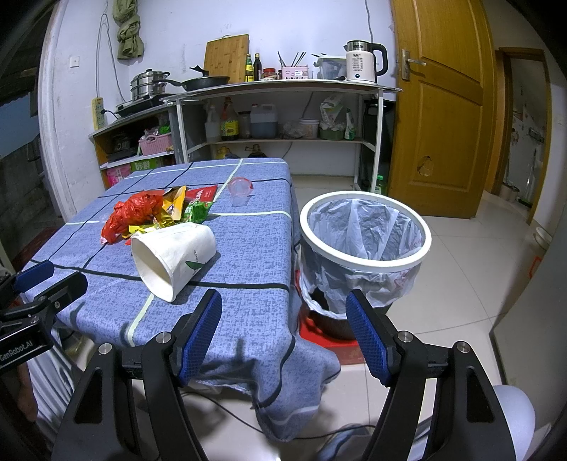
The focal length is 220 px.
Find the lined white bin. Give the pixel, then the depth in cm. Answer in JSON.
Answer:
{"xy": [365, 237], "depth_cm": 48.7}

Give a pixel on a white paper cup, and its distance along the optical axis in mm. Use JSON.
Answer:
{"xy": [175, 253], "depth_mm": 185}

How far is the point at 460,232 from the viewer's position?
40.50 inches

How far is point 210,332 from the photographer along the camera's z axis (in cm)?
9.5

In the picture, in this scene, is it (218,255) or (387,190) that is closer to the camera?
(218,255)

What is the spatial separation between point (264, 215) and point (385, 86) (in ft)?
2.966

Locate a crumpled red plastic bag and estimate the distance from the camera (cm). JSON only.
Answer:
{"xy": [130, 212], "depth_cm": 27.1}

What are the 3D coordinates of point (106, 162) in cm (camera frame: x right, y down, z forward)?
(-122.0, -52.3, 107.7)

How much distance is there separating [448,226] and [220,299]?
144.3 cm

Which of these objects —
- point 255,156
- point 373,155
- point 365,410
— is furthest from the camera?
point 255,156

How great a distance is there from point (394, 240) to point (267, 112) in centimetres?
108.1

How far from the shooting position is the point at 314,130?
117.9cm

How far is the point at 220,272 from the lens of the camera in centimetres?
23.7

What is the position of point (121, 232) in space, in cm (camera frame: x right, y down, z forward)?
(-26.6, -0.9, 28.8)

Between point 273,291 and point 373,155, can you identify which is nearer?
point 273,291

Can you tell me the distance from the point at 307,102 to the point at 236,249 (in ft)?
4.321

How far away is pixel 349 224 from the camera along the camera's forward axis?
0.479m

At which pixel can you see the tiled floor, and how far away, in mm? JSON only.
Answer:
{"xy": [460, 283], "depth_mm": 700}

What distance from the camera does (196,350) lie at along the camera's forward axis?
2.98 inches

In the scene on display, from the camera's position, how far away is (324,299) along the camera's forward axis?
367mm

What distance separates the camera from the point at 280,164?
1.899 feet

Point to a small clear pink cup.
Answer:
(240, 188)
